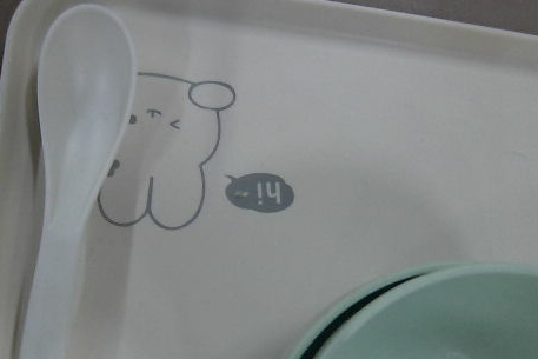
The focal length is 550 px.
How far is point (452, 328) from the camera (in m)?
0.196
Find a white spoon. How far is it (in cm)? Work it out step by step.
Position in the image: (79, 197)
Endpoints: (70, 326), (91, 5)
Size in the image = sqrt((91 - 70)^2 + (326 - 5)^2) = 322 px
True size: about 11.7 cm
Distance from the camera = focal length * true size / size in the image = 550 * 11.7 / 322 = 20.0 cm
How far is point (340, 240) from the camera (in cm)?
22.8
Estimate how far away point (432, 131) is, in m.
0.237
